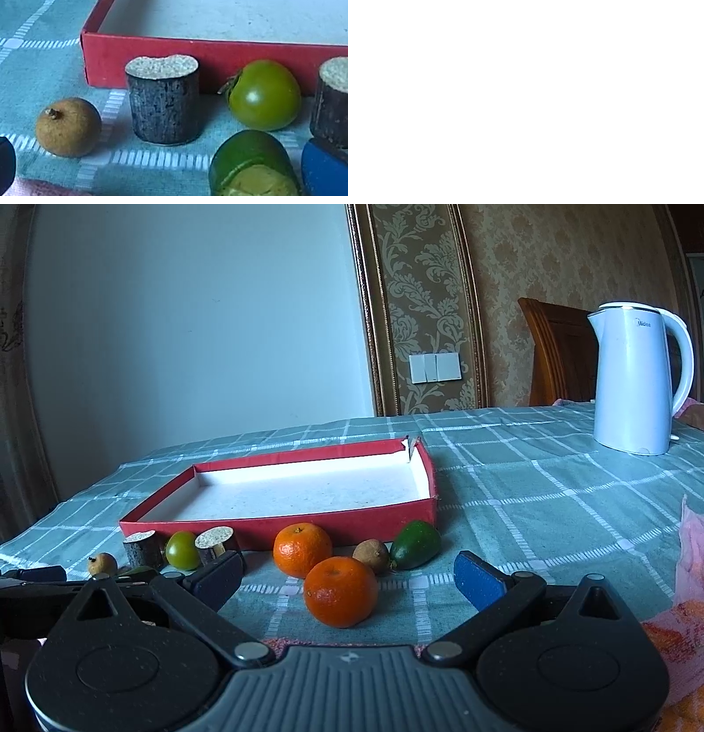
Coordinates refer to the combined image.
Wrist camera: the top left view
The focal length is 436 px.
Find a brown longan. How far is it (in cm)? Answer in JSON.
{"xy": [68, 126], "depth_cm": 18.4}
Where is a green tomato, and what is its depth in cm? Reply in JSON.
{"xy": [264, 94], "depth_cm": 19.8}
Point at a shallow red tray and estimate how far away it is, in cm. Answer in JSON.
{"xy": [310, 52], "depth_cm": 21.4}
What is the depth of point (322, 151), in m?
0.124
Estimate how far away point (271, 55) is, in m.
0.217
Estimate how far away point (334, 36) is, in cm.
29.6
